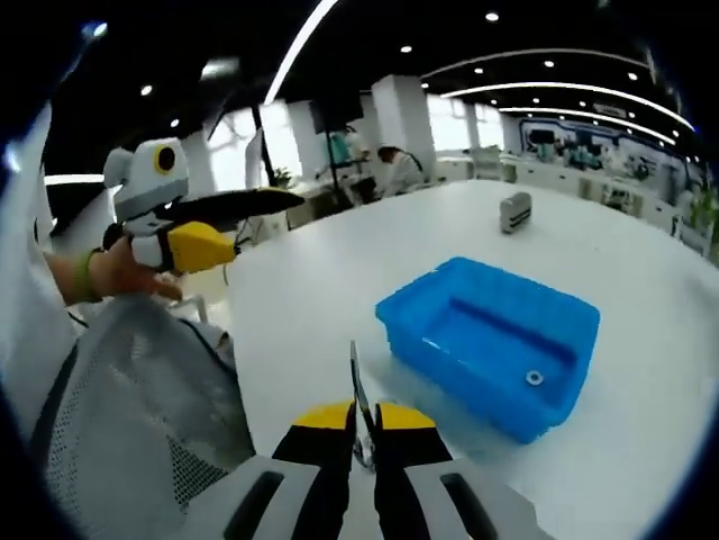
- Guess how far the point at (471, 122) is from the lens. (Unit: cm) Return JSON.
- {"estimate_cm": 430.5}
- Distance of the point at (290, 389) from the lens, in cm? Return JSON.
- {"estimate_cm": 20.1}
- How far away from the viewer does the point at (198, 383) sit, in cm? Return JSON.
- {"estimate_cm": 17.5}
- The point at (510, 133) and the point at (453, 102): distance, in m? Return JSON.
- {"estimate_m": 1.975}
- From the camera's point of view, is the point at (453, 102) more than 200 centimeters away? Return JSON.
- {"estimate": true}
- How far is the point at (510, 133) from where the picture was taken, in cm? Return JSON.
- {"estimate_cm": 445.9}
